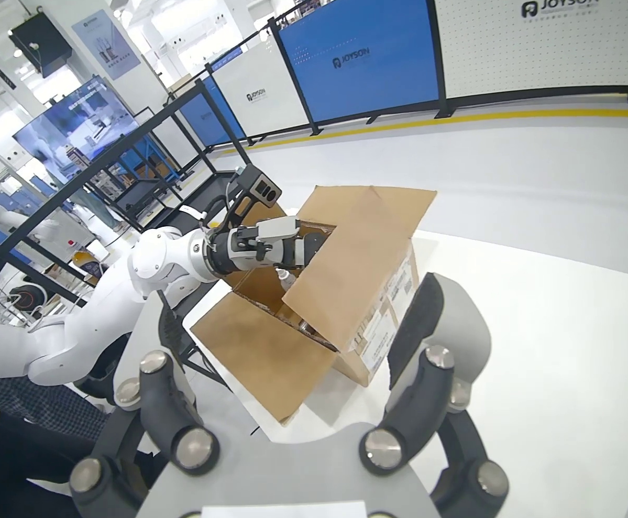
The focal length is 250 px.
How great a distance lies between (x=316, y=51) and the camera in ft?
7.85

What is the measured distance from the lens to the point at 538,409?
346 millimetres

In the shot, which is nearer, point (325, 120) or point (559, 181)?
point (559, 181)

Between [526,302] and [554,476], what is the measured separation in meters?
0.26

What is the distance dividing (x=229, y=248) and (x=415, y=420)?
28.9 cm

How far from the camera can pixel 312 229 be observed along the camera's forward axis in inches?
23.92

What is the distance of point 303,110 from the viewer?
2.95 m

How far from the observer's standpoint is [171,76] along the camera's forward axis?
13.002 feet

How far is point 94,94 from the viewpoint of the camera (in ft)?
10.02

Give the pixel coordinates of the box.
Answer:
[361, 282]

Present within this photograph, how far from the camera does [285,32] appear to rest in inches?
94.90

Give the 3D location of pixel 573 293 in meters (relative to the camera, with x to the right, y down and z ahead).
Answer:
(0.440, 0.059, 0.419)

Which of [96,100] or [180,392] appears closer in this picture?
[180,392]

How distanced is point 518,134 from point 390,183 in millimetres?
863

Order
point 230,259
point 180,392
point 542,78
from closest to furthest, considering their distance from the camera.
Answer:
point 180,392 → point 230,259 → point 542,78

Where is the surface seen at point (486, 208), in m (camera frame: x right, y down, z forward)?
(0.926, -0.264, 1.374)

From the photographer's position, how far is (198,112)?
3.71 metres

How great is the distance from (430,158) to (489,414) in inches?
73.45
